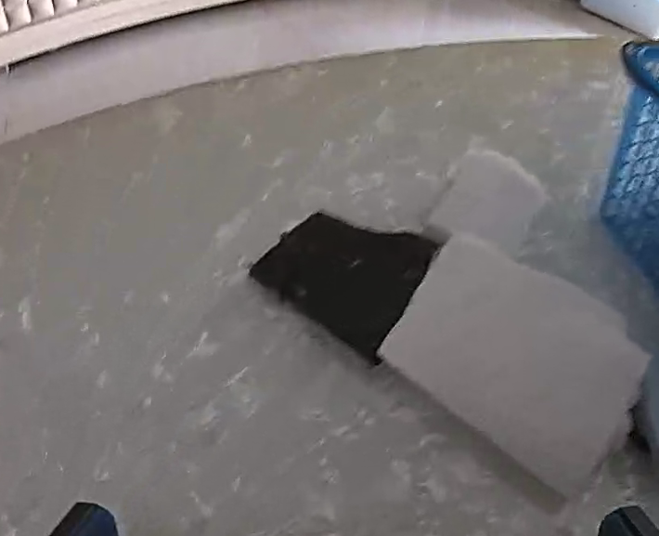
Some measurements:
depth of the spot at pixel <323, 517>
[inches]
Roughly 9.4 inches.

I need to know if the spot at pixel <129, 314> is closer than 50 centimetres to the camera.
Yes.

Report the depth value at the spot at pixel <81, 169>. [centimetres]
Roughly 39.8 centimetres.

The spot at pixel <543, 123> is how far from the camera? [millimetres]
Roughly 446 millimetres.

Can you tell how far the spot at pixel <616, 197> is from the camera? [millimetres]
Roughly 343 millimetres.

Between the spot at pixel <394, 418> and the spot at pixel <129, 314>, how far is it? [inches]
Roughly 6.3 inches.

